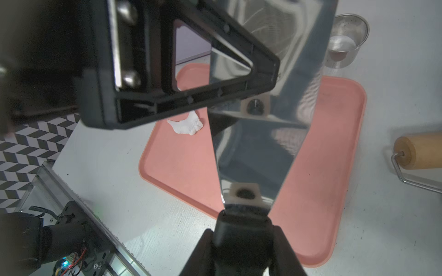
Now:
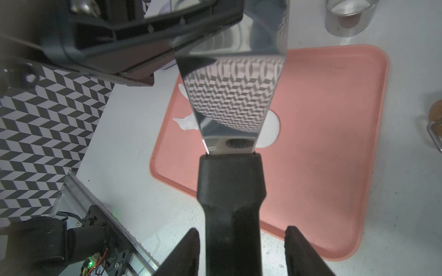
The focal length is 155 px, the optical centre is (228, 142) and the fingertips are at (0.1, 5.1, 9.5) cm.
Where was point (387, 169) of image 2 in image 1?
[358, 189]
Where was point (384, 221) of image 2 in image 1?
[353, 234]
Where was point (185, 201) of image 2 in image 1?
[174, 204]
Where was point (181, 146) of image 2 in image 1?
[174, 150]
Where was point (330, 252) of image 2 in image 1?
[307, 259]
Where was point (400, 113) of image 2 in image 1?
[372, 142]
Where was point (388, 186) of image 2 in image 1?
[358, 203]
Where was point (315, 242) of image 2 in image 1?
[296, 250]
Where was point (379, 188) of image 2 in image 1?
[351, 205]
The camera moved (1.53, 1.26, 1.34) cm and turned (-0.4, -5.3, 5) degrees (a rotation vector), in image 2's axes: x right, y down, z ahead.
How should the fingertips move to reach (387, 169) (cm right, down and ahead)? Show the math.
Same point in image 1: (358, 189)
Lens distortion: small, but non-square pixels can throw off triangulation
Depth ~ 17.8 cm
Right of the camera ~ 18.3 cm
Down from the camera ~ 2.9 cm
From the fingertips = (right, down, depth) - fingertips = (18.3, 2.9, 17.8) - (0.1, 5.1, 9.5) = (18.2, -2.2, 8.3) cm
Between the fingers? no
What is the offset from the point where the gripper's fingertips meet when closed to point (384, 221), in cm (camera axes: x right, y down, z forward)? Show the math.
Same point in image 1: (353, 234)
Lens distortion: small
Corrected for the turn = (353, 234) rotated by (0.4, 5.3, -5) degrees = (387, 228)
Shift in y = 228 - 221 = 7 px, too small to triangulate
Depth ~ 16.9 cm
Right of the camera ~ 17.0 cm
Down from the camera ~ 8.1 cm
From the fingertips = (right, down, depth) - fingertips = (17.0, 8.1, 16.9) - (0.1, 5.1, 9.5) = (16.9, 3.0, 7.4) cm
Between the fingers? no
